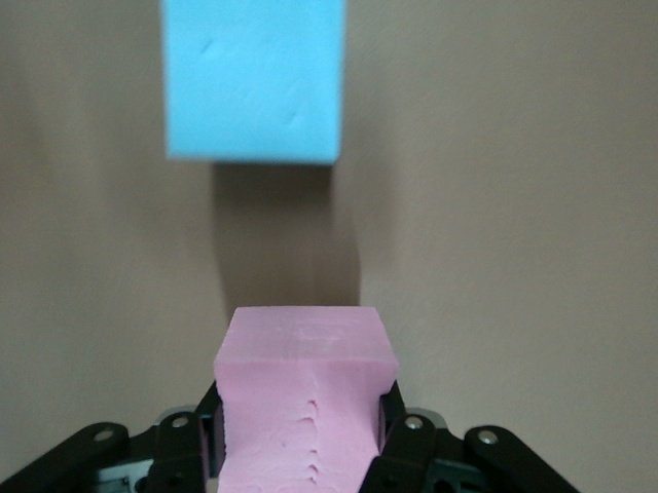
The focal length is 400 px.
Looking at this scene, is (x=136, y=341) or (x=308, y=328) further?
(x=136, y=341)

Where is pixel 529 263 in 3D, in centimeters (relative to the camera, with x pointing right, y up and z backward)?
(10.6, -0.7, -21.2)

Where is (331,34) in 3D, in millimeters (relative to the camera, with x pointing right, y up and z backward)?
(0, 73, -133)

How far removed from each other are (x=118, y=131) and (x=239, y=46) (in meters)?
0.10

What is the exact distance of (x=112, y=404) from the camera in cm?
21.9

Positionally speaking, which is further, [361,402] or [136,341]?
[136,341]

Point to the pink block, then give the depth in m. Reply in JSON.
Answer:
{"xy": [305, 394], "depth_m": 0.128}

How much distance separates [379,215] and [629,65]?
14.2 centimetres

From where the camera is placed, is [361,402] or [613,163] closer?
[361,402]

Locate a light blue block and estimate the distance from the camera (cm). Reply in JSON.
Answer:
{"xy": [254, 77], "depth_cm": 13.4}

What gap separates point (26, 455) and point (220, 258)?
0.16 meters

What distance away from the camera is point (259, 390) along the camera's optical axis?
12.7cm

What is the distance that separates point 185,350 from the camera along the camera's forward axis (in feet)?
0.70

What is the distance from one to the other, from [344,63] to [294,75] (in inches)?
2.59

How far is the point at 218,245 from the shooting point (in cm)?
20.5

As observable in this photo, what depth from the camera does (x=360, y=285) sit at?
0.21m

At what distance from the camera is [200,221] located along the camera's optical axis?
0.20 metres

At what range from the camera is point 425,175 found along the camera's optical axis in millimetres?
201

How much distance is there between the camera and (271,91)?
0.14 metres
